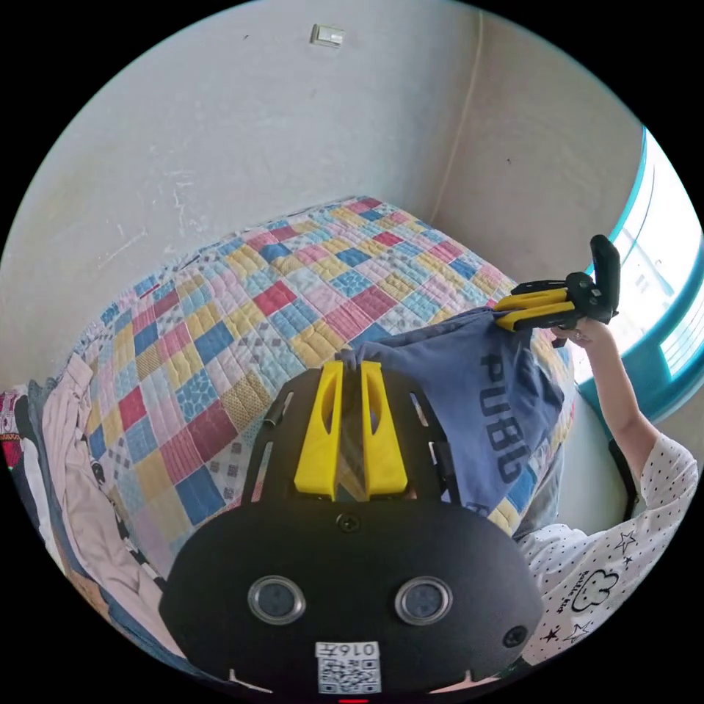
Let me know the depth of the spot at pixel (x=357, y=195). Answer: 74.6 centimeters
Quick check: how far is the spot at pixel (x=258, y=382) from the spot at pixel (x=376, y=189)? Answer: 97.5 centimeters
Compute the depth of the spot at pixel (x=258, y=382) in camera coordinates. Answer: 30.6 centimeters
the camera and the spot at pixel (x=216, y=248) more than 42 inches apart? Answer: No
